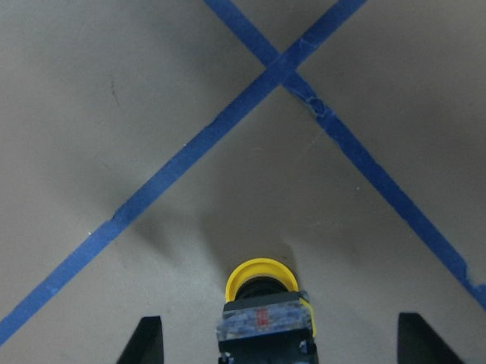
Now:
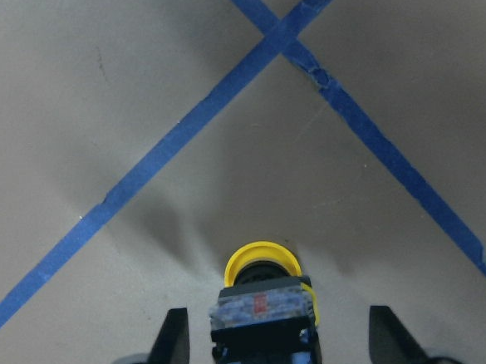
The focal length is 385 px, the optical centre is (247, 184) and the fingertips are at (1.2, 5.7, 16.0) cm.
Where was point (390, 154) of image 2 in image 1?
[381, 177]
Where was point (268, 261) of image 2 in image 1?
[267, 277]
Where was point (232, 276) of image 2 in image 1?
[233, 291]
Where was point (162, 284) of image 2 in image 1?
[166, 298]
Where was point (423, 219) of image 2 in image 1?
[411, 239]
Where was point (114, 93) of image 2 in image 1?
[125, 117]
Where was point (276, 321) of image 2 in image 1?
[278, 333]
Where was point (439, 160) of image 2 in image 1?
[425, 184]
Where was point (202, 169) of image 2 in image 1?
[206, 189]
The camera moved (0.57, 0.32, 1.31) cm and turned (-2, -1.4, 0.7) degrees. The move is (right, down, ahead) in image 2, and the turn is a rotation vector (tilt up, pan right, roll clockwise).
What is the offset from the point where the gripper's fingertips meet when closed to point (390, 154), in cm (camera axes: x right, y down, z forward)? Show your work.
Match in image 1: (381, 177)
Lens distortion: small
Without the rotation = (381, 177) rotated by (2, 1.4, -0.7) degrees = (392, 162)
Shift in y = 162 - 154 = 8 px, too small to triangulate
Depth by eye ≈ 18.7 cm
Right of the camera = (x - centre x) * depth / focal length = (390 - 247) * 18.7 / 385 = 6.9 cm
Down from the camera = (y - centre y) * depth / focal length = (154 - 184) * 18.7 / 385 = -1.5 cm
From the fingertips = (right, down, depth) - fingertips = (6.9, -1.5, 18.7) - (1.2, 5.7, 16.0) = (5.7, -7.2, 2.7) cm
Is that point where the fingertips would close? no
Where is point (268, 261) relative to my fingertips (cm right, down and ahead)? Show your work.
Match in image 1: (267, 277)
Lens distortion: small
Without the rotation = (267, 277) rotated by (2, 1.4, -0.7) degrees = (277, 263)
Shift in x = 277 - 268 = 9 px, too small to triangulate
Depth by eye ≈ 18.1 cm
Right of the camera = (x - centre x) * depth / focal length = (268 - 247) * 18.1 / 385 = 1.0 cm
Down from the camera = (y - centre y) * depth / focal length = (261 - 184) * 18.1 / 385 = 3.6 cm
From the fingertips = (right, down, depth) - fingertips = (1.0, 3.6, 18.1) - (1.2, 5.7, 16.0) = (-0.2, -2.1, 2.1) cm
Is that point where the fingertips would close? no
